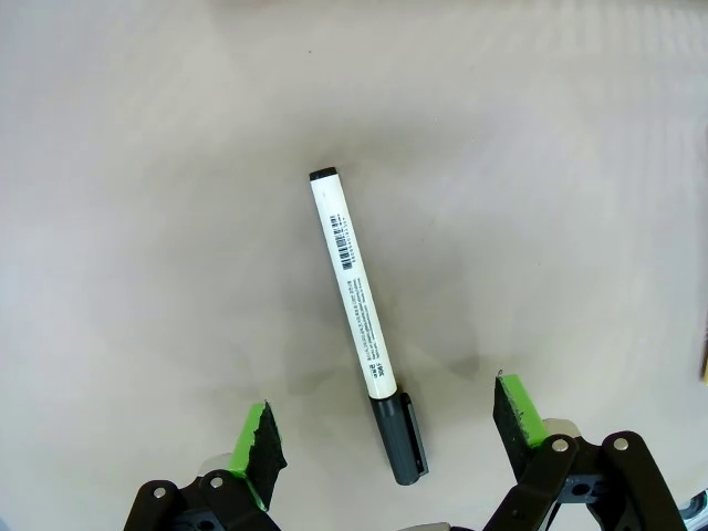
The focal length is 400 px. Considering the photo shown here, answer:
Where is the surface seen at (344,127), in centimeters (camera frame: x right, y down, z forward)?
(-0.3, -4.9, 13.3)

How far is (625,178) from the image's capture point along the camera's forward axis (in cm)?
13.3

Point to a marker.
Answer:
[355, 299]

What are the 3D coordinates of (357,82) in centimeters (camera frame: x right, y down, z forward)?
(0.2, -6.4, 12.8)

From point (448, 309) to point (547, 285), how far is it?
0.042m

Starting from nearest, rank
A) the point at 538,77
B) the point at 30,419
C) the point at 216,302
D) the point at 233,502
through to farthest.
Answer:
the point at 233,502 < the point at 538,77 < the point at 216,302 < the point at 30,419

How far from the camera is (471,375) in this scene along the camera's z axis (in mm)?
157

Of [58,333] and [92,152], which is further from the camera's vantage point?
[58,333]

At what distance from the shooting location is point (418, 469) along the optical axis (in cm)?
16.4

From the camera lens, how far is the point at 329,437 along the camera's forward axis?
16.7 centimetres

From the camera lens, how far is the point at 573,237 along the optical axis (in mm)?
140

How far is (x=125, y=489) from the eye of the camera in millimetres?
185

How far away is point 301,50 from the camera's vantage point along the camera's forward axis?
12.5 centimetres

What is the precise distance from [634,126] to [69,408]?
0.304 meters

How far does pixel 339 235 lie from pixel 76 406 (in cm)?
16.9

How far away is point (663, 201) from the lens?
13.5cm

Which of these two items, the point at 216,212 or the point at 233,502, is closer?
the point at 233,502

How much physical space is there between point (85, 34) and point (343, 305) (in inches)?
6.31
